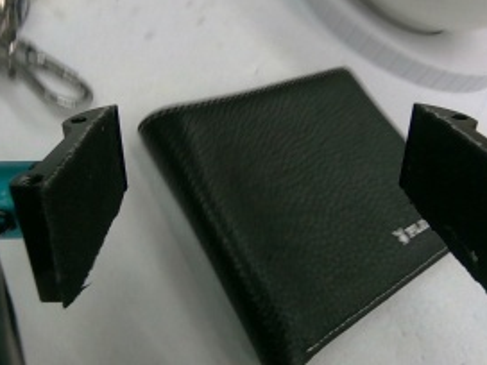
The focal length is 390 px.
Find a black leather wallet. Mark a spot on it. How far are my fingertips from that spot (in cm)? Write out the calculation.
Where the fingertips would meet: at (262, 172), depth ~ 11.2 cm
Black leather wallet: at (278, 154), depth ~ 15.2 cm
Forward = object depth - fingertip depth = 15.2 - 11.2 = 4.0 cm
Right of the fingertips ~ 0.9 cm
Down from the fingertips ~ -0.5 cm
Distance = sqrt(forward**2 + right**2 + down**2) = sqrt(4.0**2 + 0.9**2 + (-0.5)**2) = 4.1 cm
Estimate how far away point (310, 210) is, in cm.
14.2
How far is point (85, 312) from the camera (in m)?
0.12
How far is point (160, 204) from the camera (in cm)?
14.2
